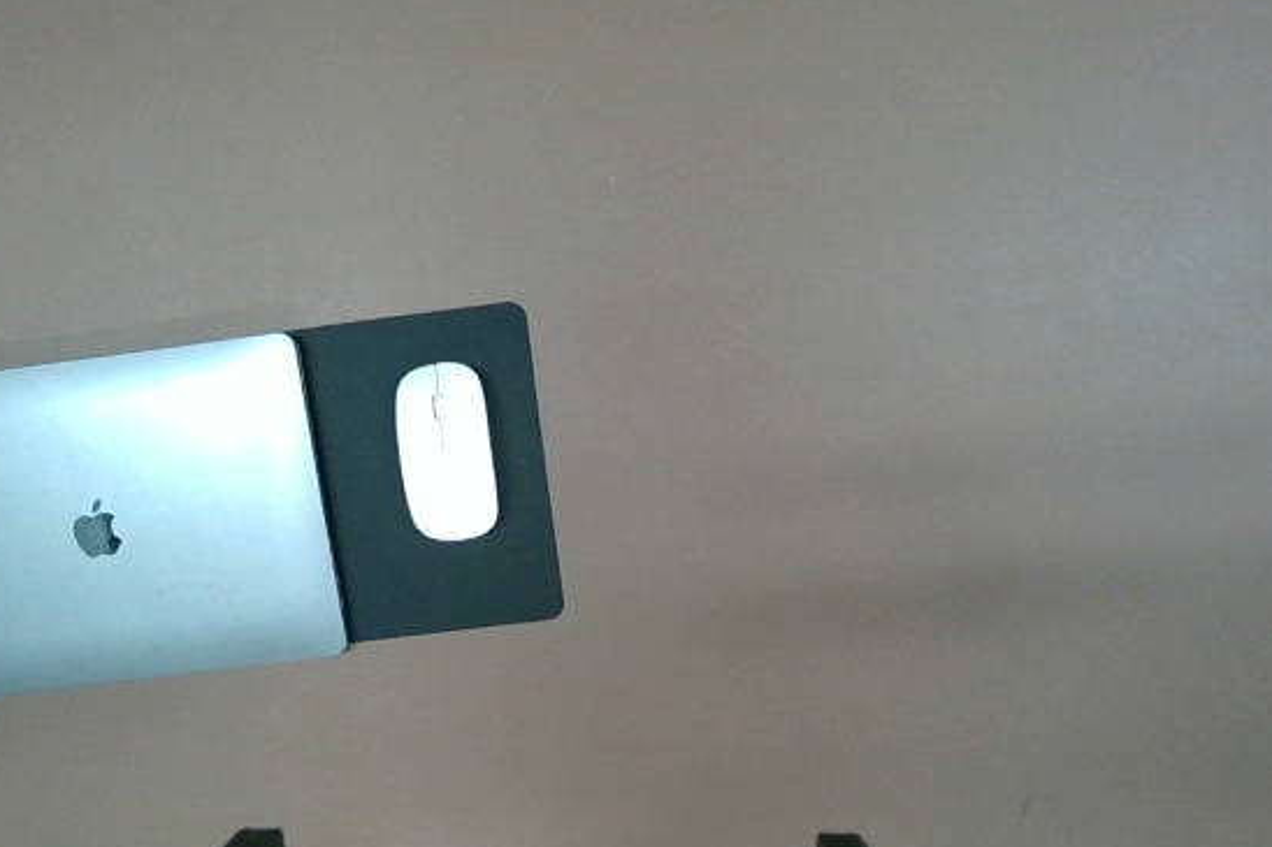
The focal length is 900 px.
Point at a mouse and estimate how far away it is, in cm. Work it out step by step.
Pixel: (446, 458)
Endpoints: (434, 363), (456, 540)
Size in the image = sqrt((456 - 434)^2 + (540 - 363)^2) = 178 px
Physical size: about 11.5 cm
Distance from the camera = focal length * physical size / size in the image = 900 * 11.5 / 178 = 58.1 cm
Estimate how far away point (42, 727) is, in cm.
61.9
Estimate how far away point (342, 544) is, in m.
0.599
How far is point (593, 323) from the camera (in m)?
0.577
